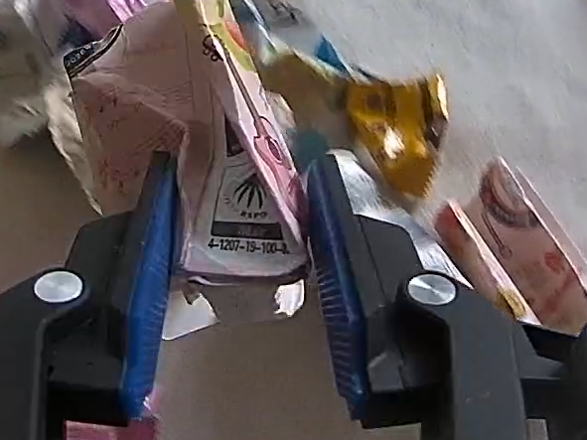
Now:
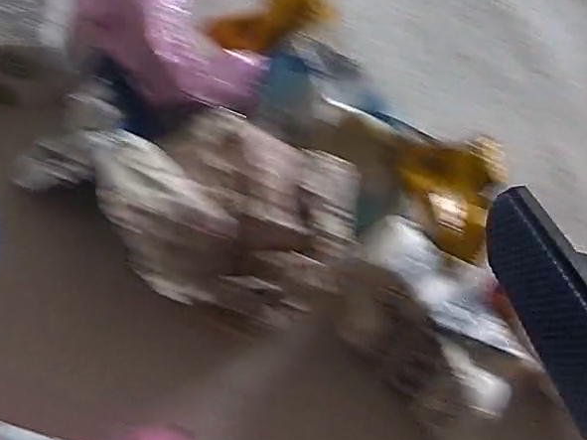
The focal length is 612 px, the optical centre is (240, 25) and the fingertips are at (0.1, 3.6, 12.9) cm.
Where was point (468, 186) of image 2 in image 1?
[412, 121]
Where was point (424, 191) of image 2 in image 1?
[370, 127]
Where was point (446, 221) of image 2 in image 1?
[391, 155]
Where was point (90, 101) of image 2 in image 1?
[55, 61]
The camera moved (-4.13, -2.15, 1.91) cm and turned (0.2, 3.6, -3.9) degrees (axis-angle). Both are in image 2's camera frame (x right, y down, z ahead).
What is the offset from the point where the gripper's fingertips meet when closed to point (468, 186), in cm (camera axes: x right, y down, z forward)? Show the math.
In image 1: (412, 121)
Lens distortion: too large to triangulate
Estimated depth ≈ 24.0 cm
Right of the camera ≈ 9.7 cm
Down from the camera ≈ 6.8 cm
Offset = (right, down, depth) - fingertips = (9.7, 6.8, 24.0) - (0.1, 3.6, 12.9) = (9.6, 3.2, 11.1) cm
Between the fingers? no
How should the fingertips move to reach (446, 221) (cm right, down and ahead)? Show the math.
In image 1: (391, 155)
Lens distortion: too large to triangulate
Estimated depth ≈ 22.7 cm
Right of the camera ≈ 8.3 cm
Down from the camera ≈ 7.9 cm
Offset = (right, down, depth) - fingertips = (8.3, 7.9, 22.7) - (0.1, 3.6, 12.9) = (8.2, 4.3, 9.8) cm
Between the fingers? no
